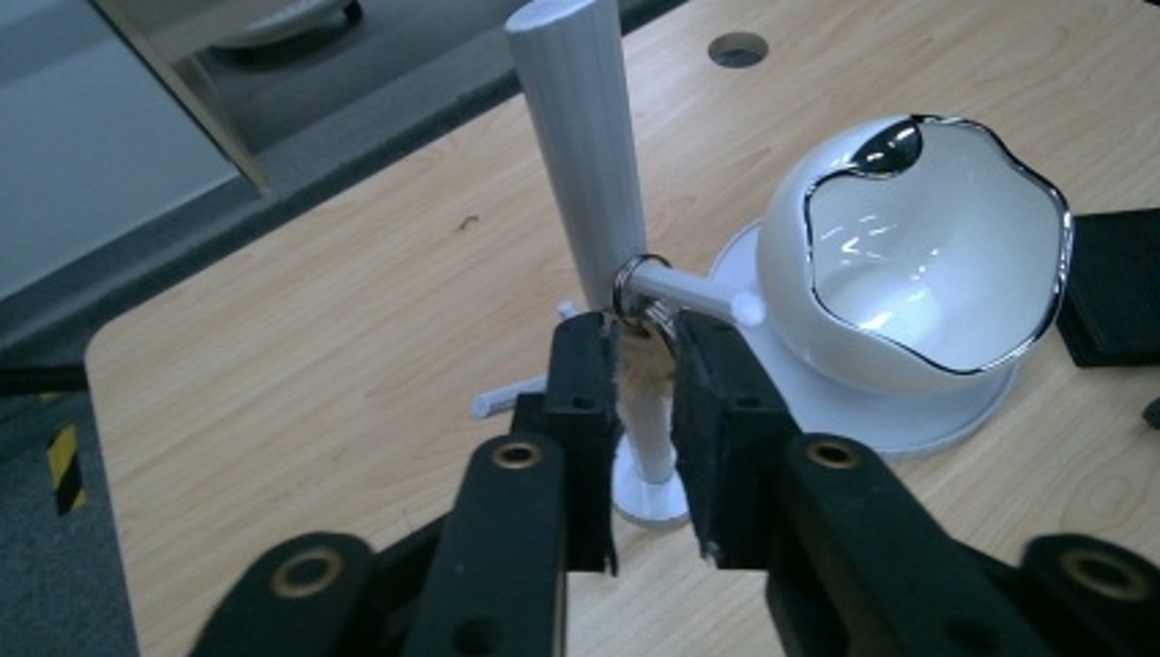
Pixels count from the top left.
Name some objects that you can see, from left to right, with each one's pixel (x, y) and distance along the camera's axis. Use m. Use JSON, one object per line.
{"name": "white saucer", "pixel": [890, 425], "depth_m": 0.299}
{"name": "white bowl", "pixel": [912, 253], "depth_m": 0.331}

